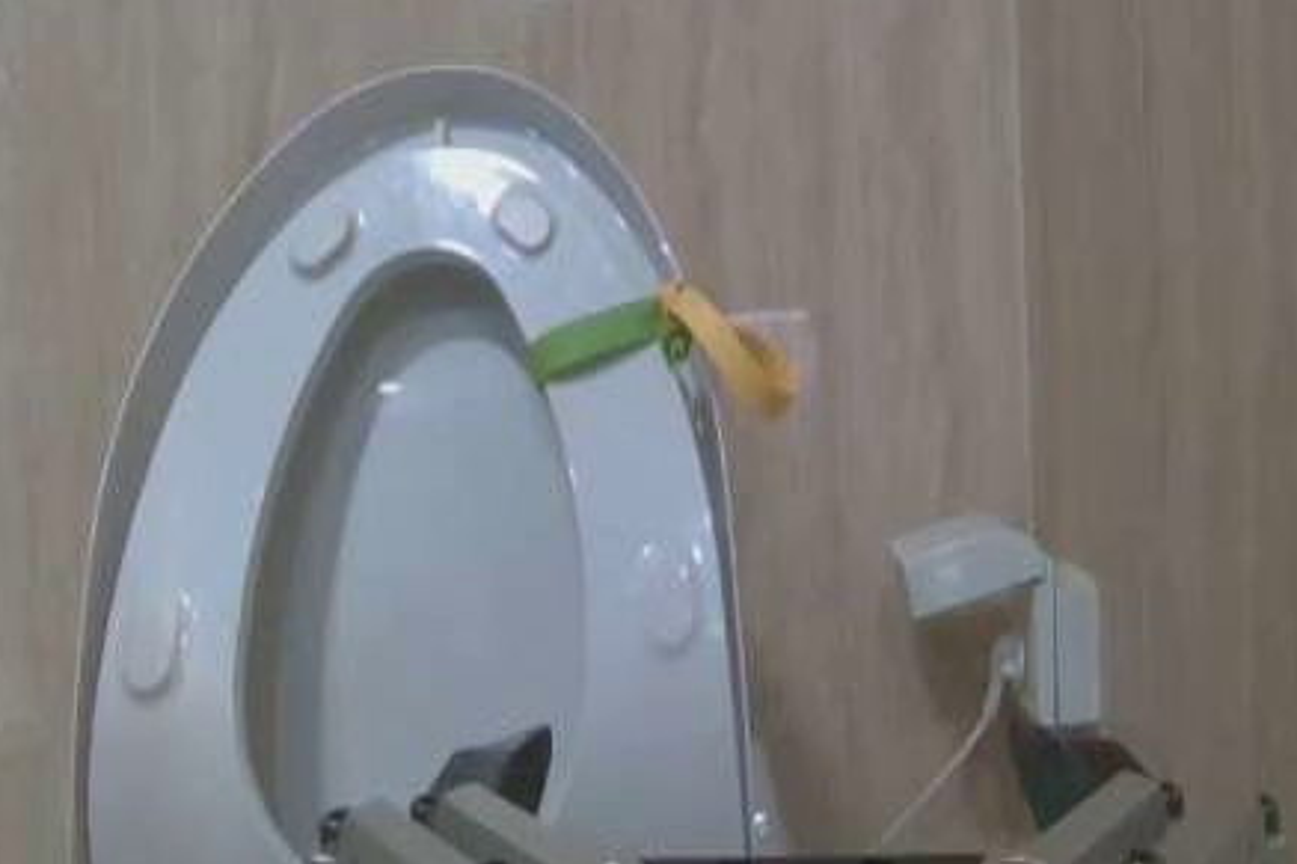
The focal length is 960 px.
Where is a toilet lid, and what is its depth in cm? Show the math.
Position in the image: (452, 191)
Endpoints: (91, 576), (727, 523)
Size in the image = √((727 − 91)² + (576 − 523)²) = 638 px
Physical size ≈ 37.7 cm
Depth = focal length × physical size ÷ size in the image = 960 × 37.7 ÷ 638 = 56.7 cm
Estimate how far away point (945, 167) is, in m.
0.924
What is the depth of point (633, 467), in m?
0.574
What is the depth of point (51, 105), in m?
0.872
